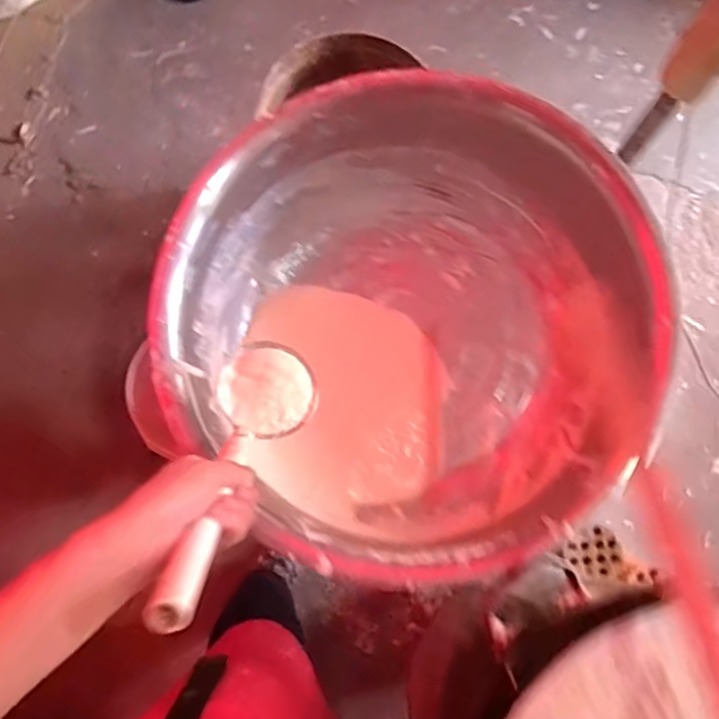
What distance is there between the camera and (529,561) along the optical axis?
22.25 inches

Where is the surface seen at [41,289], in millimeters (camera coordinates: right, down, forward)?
(-692, -152, 1346)

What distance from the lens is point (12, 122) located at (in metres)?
1.42

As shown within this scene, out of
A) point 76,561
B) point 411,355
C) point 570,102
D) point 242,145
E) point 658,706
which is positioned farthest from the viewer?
point 570,102

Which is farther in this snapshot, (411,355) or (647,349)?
(411,355)

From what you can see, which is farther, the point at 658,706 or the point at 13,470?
the point at 13,470

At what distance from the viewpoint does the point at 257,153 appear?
671 millimetres

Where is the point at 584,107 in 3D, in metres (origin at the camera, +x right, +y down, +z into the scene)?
(0.528, -0.593, 1.454)

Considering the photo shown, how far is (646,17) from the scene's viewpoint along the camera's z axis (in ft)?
5.10

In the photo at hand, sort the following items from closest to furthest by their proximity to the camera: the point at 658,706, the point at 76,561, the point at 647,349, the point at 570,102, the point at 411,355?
1. the point at 76,561
2. the point at 658,706
3. the point at 647,349
4. the point at 411,355
5. the point at 570,102

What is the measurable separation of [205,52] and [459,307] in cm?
107.8

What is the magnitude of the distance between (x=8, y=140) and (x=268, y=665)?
52.15 inches

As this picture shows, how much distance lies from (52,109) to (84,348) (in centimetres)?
58.6

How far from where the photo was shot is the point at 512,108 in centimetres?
65.3

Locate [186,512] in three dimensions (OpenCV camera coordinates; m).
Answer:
(-0.110, 0.098, 0.394)

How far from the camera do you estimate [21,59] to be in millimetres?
1465

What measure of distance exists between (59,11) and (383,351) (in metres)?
1.34

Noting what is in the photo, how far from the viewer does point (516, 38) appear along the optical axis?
1506 mm

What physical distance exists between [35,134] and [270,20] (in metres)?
0.61

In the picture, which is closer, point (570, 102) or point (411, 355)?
point (411, 355)

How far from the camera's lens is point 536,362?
74.4 centimetres

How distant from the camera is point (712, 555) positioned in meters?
1.21

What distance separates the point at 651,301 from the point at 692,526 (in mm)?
813
